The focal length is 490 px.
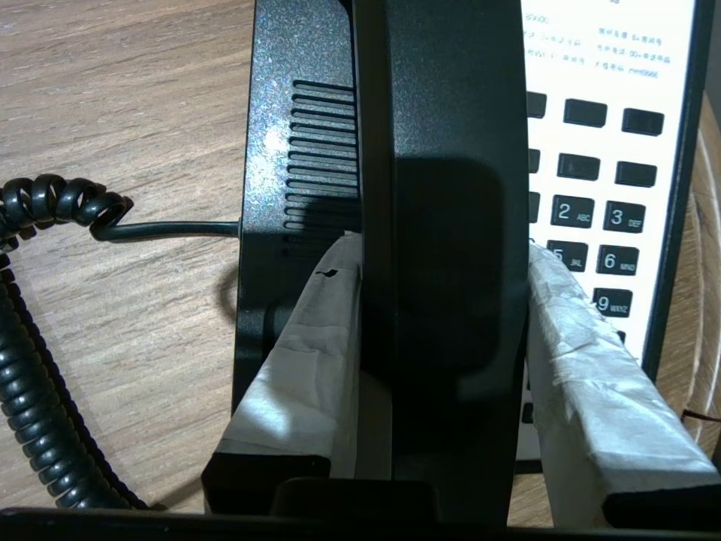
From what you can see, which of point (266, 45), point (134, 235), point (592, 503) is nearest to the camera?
point (592, 503)

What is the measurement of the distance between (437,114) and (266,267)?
7.0 cm

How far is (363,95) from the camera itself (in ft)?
0.39

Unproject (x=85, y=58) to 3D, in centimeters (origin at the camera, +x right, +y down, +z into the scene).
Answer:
(-9.9, -7.7, 18.3)

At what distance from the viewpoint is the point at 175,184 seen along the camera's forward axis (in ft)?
0.61

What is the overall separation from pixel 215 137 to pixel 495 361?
133 millimetres

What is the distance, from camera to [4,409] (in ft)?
0.55

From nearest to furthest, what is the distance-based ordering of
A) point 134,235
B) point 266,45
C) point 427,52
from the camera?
1. point 427,52
2. point 266,45
3. point 134,235

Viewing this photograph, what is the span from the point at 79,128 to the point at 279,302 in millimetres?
101

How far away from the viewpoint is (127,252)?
0.18 meters

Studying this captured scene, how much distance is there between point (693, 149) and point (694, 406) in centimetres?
12.5

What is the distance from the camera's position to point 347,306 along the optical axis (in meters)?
0.11

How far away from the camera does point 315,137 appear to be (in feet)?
0.50

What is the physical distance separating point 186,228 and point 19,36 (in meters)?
0.09

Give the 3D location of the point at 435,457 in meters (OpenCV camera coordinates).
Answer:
(0.018, 0.046, 0.119)

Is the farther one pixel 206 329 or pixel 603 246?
pixel 206 329

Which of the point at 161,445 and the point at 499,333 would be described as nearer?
the point at 499,333

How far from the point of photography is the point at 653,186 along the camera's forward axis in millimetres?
155

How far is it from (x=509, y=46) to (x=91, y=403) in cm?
18.3

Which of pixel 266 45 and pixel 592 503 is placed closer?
pixel 592 503

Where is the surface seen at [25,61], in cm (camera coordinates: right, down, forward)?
(-11.8, -7.4, 18.0)

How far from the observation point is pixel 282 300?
15.3cm

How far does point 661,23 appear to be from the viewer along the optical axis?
0.15m
